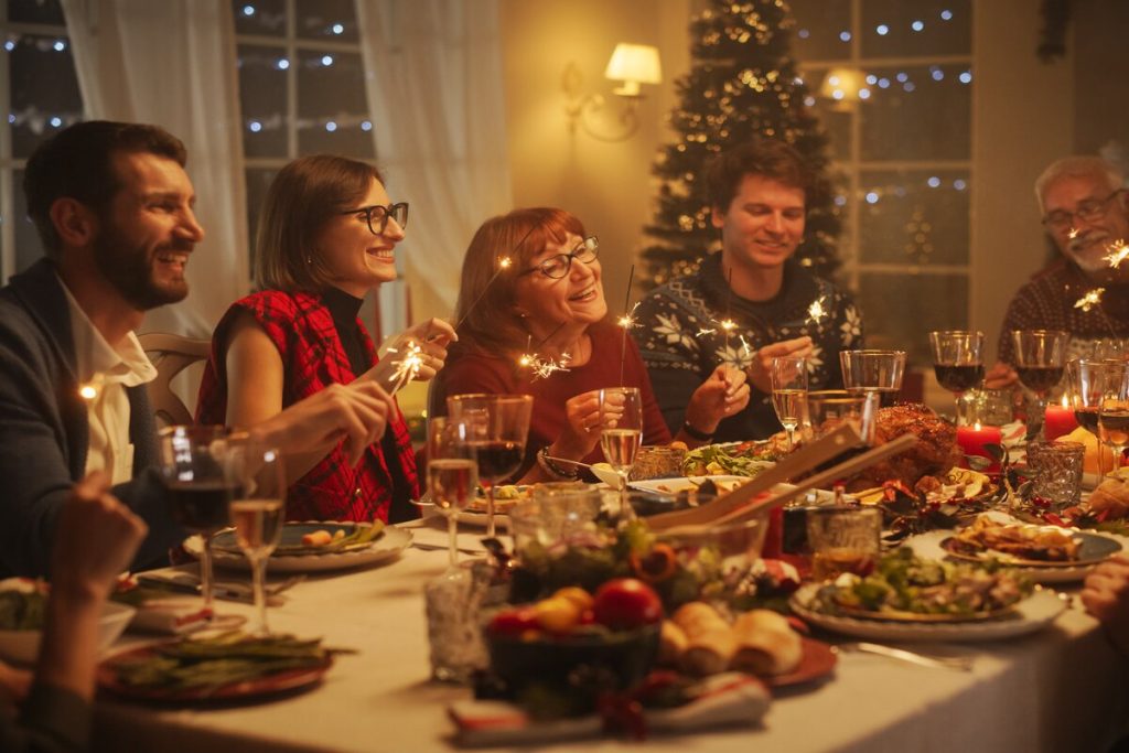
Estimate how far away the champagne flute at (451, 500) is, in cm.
175.1
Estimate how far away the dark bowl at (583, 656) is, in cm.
122.0
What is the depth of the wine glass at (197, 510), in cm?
152.2
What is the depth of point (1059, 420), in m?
3.023
